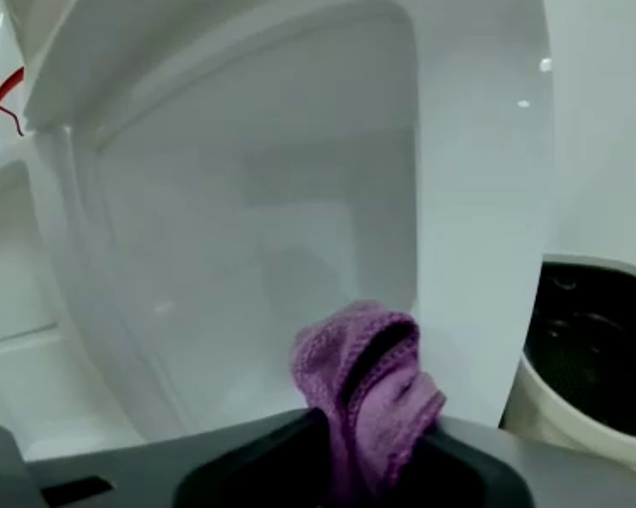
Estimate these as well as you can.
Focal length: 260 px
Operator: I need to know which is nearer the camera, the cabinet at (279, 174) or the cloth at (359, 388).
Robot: cloth
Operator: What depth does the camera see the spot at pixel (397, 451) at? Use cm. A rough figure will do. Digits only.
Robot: 7
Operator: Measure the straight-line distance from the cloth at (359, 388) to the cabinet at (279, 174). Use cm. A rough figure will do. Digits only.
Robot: 23
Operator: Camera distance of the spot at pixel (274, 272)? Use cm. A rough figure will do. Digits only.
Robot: 31
